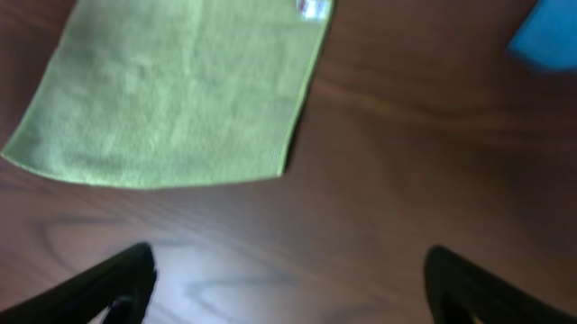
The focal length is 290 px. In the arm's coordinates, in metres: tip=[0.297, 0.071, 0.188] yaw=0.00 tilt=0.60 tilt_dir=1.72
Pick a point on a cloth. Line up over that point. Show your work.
Cloth: at (165, 107)
Going straight down, the gripper lands at: (307, 229)
Gap right in the image ~ -0.156 m
Gap up in the image ~ 0.130 m
Image right, in the arm's axes = (cos(yaw), sin(yaw)) = (cos(0.00), sin(0.00)) = (1.000, 0.000)
Image up, in the arm's axes = (-sin(yaw), cos(yaw)) = (0.000, 1.000)
Move = gap right * image right + gap up * image up = -0.156 * (1.000, 0.000) + 0.130 * (0.000, 1.000) = (-0.156, 0.130) m
Goal = tip + move = (0.297, 0.071) + (-0.156, 0.130) = (0.141, 0.201) m
Distance to move = sqrt((-0.156)**2 + 0.130**2) = 0.203 m
Already lined up (within 0.02 m)? 0.203 >= 0.02, so no
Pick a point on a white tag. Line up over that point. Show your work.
White tag: at (319, 16)
Going straight down, the gripper lands at: (307, 229)
Gap right in the image ~ 0.015 m
Gap up in the image ~ 0.228 m
Image right, in the arm's axes = (cos(yaw), sin(yaw)) = (cos(0.00), sin(0.00)) = (1.000, 0.000)
Image up, in the arm's axes = (-sin(yaw), cos(yaw)) = (0.000, 1.000)
Move = gap right * image right + gap up * image up = 0.015 * (1.000, 0.000) + 0.228 * (0.000, 1.000) = (0.015, 0.228) m
Goal = tip + move = (0.297, 0.071) + (0.015, 0.228) = (0.312, 0.299) m
Distance to move = sqrt(0.015**2 + 0.228**2) = 0.228 m
Already lined up (within 0.02 m)? 0.228 >= 0.02, so no
